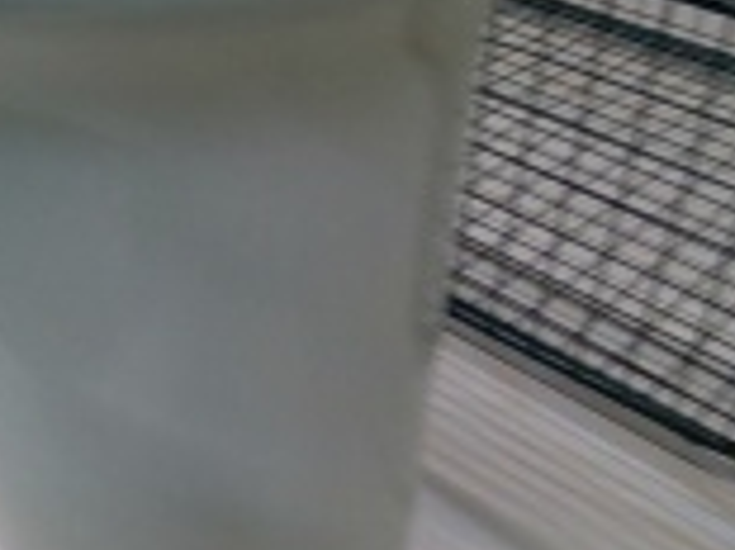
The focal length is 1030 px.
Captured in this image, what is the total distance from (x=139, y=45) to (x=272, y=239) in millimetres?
30

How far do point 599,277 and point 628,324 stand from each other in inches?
0.91

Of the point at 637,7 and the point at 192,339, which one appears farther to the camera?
the point at 637,7

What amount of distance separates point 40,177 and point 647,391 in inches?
7.58

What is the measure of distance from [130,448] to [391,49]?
64 millimetres

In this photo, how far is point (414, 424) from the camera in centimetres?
17.4

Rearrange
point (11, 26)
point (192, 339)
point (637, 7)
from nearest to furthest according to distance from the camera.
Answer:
point (11, 26)
point (192, 339)
point (637, 7)

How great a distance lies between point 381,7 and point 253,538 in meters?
0.080

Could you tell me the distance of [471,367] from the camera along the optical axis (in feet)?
0.905

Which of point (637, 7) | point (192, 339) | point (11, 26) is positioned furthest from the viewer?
point (637, 7)

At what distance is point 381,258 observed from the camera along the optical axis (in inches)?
5.53

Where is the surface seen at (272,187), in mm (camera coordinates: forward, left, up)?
(123, 11, 10)

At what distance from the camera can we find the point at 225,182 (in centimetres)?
12.0

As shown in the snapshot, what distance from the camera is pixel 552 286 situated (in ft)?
0.997

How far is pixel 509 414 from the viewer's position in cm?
26.2

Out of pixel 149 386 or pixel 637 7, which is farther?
pixel 637 7

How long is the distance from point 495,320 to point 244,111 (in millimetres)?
172

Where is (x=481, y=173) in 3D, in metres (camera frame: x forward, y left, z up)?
(0.356, -0.037, 0.034)

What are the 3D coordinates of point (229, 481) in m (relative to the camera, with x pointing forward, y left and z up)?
(0.146, 0.020, -0.030)

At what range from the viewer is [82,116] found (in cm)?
11.3

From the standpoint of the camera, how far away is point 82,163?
116mm

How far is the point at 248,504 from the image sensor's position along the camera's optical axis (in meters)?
0.149
